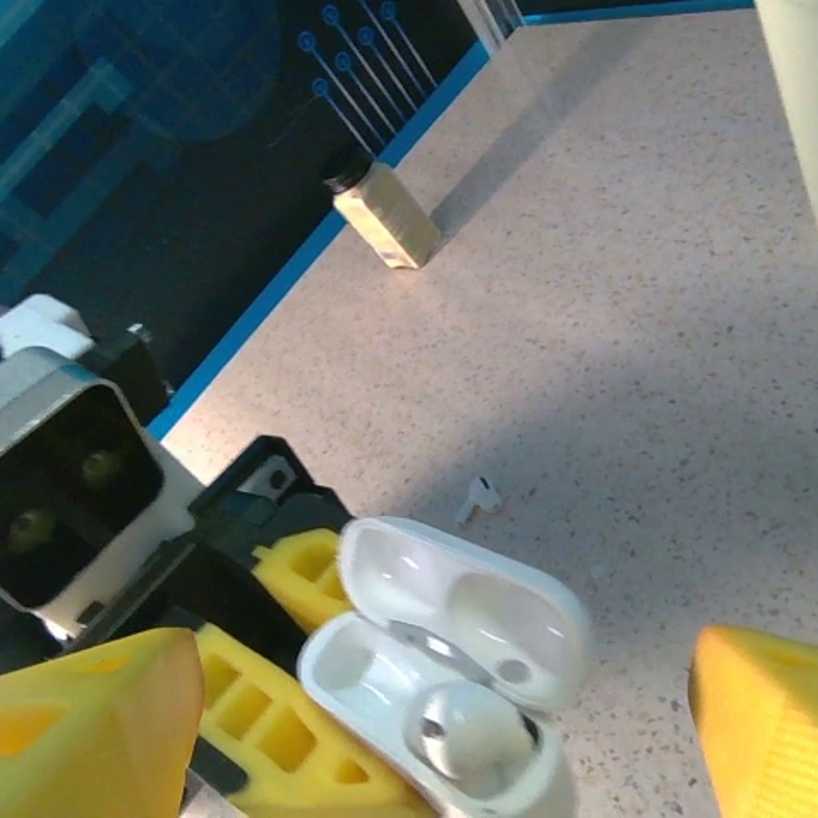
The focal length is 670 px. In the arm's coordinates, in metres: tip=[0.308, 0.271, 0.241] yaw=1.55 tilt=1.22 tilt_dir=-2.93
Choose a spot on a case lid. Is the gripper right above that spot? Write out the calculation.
Case lid: at (410, 577)
Spot straight below the gripper: (527, 710)
Gap right in the picture ≈ -0.021 m
Gap up in the picture ≈ 0.028 m
Picture right, in the arm's axes = (cos(yaw), sin(yaw)) = (cos(1.55), sin(1.55)) = (0.021, 1.000)
Picture up, in the arm's axes = (-sin(yaw), cos(yaw)) = (-1.000, 0.021)
Move = gap right × picture right + gap up × picture up = -0.021 × (0.021, 1.000) + 0.028 × (-1.000, 0.021) = (-0.028, -0.020) m
Goal = tip + move = (0.308, 0.271) + (-0.028, -0.020) = (0.280, 0.251) m
Length of the move = √((-0.028)² + (-0.020)²) = 0.034 m
Lined up (within 0.02 m)? 0.034 ≥ 0.02, so no
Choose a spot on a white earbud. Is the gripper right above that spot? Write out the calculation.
White earbud: at (484, 496)
Spot straight below the gripper: (527, 710)
Gap right in the picture ≈ -0.102 m
Gap up in the picture ≈ 0.179 m
Picture right, in the arm's axes = (cos(yaw), sin(yaw)) = (cos(1.55), sin(1.55)) = (0.021, 1.000)
Picture up, in the arm's axes = (-sin(yaw), cos(yaw)) = (-1.000, 0.021)
Move = gap right × picture right + gap up × picture up = -0.102 × (0.021, 1.000) + 0.179 × (-1.000, 0.021) = (-0.181, -0.098) m
Goal = tip + move = (0.308, 0.271) + (-0.181, -0.098) = (0.127, 0.173) m
Length of the move = √((-0.181)² + (-0.098)²) = 0.206 m
Lined up (within 0.02 m)? 0.206 ≥ 0.02, so no
